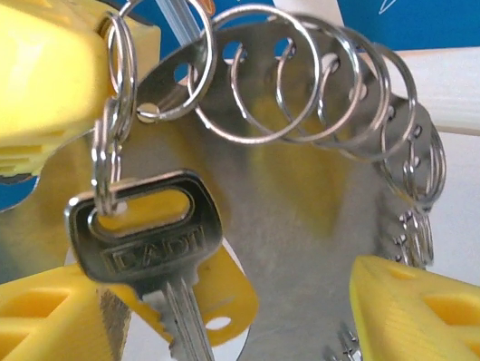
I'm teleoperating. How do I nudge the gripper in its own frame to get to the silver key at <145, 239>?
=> Left: 0.7 inches, up: 1.0 inches, back: 0.7 inches.
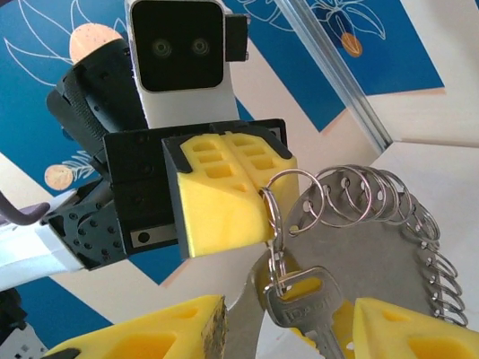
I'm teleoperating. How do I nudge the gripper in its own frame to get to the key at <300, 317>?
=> Right: 0.1 inches, down: 0.8 inches, forward: 0.6 inches.
